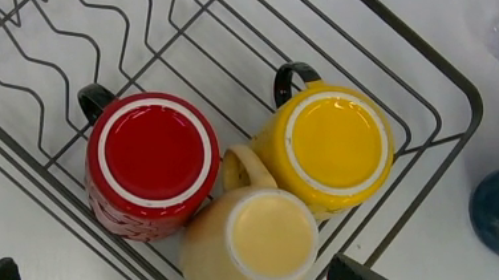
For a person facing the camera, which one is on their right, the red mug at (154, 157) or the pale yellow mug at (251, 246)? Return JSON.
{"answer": "the red mug"}
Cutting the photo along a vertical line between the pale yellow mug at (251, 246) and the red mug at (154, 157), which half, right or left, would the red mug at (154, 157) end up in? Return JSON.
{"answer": "left"}
